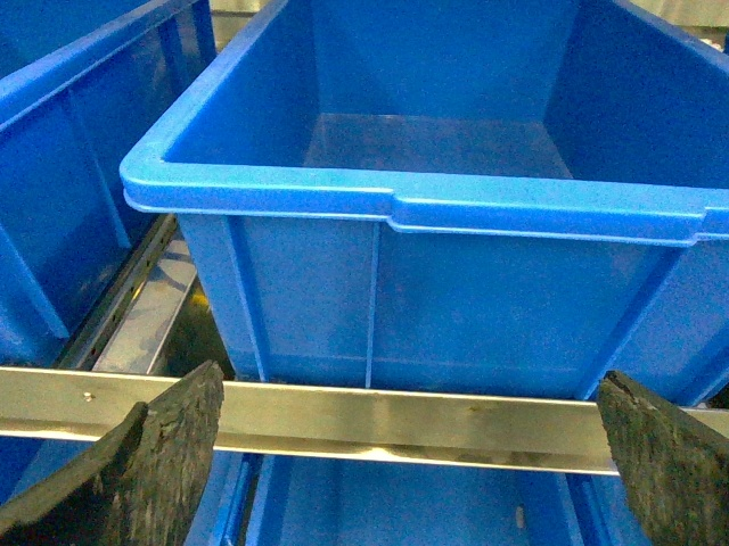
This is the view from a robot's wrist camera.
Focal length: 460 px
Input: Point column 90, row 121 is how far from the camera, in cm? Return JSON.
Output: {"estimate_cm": 31.3}
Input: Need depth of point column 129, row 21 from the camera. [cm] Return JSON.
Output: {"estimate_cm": 35.4}
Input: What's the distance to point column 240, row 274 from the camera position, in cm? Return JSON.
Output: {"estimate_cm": 21.1}
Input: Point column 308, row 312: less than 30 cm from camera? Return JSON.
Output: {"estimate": true}
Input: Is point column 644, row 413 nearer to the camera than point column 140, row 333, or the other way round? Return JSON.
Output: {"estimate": "point column 644, row 413"}
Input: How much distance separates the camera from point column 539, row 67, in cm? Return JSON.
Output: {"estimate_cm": 56.1}
